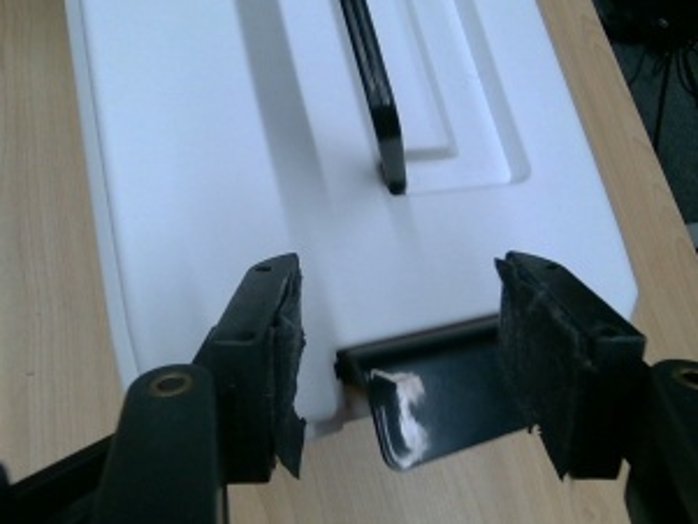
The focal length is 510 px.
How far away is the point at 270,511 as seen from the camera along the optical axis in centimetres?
26.1

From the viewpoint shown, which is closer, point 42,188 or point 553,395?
point 553,395

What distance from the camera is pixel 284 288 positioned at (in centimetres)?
9.0

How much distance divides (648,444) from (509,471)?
26.8 cm

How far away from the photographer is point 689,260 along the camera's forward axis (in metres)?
0.409

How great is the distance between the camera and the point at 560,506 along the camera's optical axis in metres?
0.310

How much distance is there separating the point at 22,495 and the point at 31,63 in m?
0.304

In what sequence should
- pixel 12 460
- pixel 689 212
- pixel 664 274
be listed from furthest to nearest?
1. pixel 689 212
2. pixel 664 274
3. pixel 12 460

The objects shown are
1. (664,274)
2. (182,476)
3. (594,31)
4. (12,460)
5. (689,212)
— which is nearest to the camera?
(182,476)

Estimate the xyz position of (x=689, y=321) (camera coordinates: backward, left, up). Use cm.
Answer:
(-39.1, -26.9, -4.7)

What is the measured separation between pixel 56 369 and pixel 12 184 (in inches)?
4.01

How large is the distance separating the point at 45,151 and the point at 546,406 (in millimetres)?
291

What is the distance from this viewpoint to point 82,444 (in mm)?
245

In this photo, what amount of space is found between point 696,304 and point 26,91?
492mm

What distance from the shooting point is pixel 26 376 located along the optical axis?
0.247 m

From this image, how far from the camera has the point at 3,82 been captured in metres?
0.280

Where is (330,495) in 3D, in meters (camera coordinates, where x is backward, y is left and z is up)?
(-0.273, 0.010, -0.126)

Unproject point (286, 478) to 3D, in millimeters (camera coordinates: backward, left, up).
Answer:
(-268, 33, -115)

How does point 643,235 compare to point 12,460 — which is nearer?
point 12,460

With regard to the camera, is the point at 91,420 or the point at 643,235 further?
the point at 643,235

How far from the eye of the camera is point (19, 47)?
0.288 m

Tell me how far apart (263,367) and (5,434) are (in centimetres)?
23.2

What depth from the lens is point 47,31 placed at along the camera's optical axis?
0.295 metres
